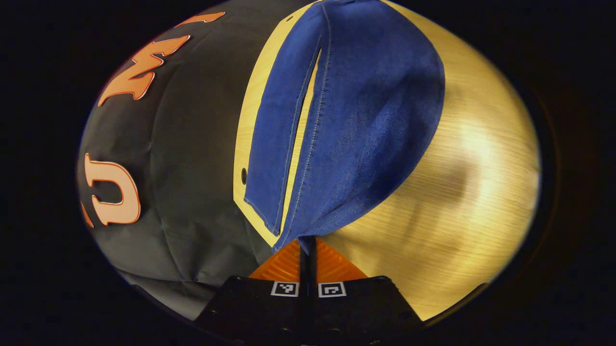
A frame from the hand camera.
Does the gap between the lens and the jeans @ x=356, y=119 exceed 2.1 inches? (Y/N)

Y.

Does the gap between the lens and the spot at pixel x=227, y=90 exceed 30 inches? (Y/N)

N.

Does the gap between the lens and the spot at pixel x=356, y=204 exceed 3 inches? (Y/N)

Y.

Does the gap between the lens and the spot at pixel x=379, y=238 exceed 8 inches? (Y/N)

N.

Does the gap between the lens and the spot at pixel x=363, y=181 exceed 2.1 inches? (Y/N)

Y.

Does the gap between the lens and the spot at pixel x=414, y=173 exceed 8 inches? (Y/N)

N.

